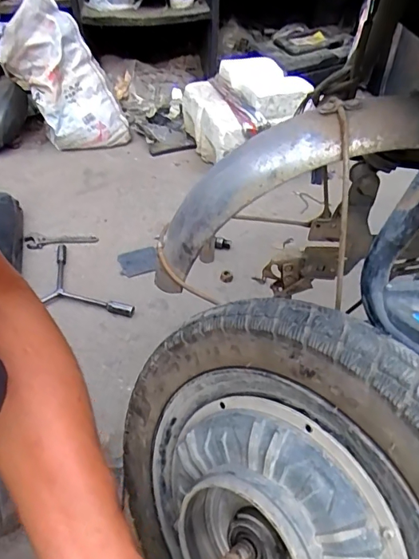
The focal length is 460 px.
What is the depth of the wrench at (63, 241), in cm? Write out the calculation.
Edges: (24, 242), (98, 242)
Real span parallel to the image plane ≈ 15.0 cm
Span in the image = 98 − 24 = 74 px
Depth = focal length × real span ÷ span in the image = 460 × 15.0 ÷ 74 = 93.2 cm
